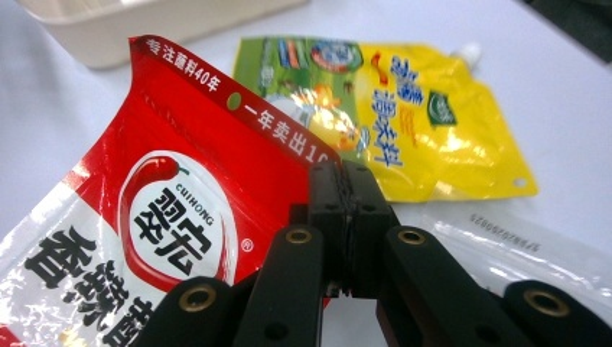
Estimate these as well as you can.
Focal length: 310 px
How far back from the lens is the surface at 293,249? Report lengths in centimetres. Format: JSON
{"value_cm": 6.7}
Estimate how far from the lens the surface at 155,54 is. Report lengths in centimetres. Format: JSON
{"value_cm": 15.7}
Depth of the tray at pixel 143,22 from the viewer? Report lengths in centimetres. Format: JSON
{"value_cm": 22.6}
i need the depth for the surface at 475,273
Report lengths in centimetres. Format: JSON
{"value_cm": 18.5}
